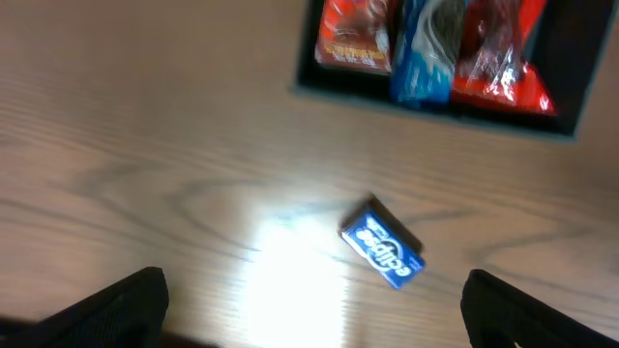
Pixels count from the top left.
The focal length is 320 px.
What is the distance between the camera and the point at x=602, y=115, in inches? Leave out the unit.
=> 10.9
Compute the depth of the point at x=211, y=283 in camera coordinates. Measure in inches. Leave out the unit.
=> 12.8
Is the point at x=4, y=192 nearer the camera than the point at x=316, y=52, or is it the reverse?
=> point at x=316, y=52
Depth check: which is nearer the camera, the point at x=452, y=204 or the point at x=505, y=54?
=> point at x=505, y=54
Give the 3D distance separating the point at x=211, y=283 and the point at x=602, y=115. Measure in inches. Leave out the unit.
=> 15.8
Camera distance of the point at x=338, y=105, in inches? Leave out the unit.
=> 11.3
